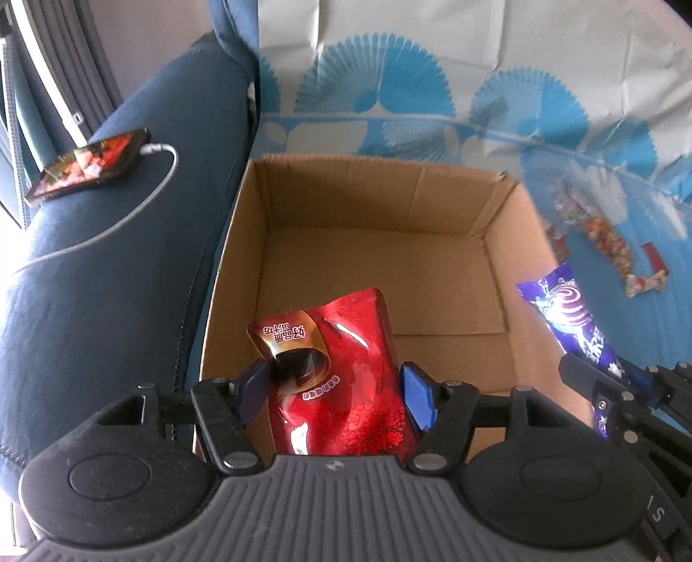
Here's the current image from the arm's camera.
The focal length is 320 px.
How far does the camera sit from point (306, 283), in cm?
Point (306, 283) is at a depth of 33.8 centimeters.

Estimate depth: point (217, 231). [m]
From where the picture was taken, point (217, 231) is about 0.375 meters away.

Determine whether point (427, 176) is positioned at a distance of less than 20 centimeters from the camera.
nope

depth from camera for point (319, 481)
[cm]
From the viewpoint of this photo, point (319, 481) is 5.4 centimeters away.

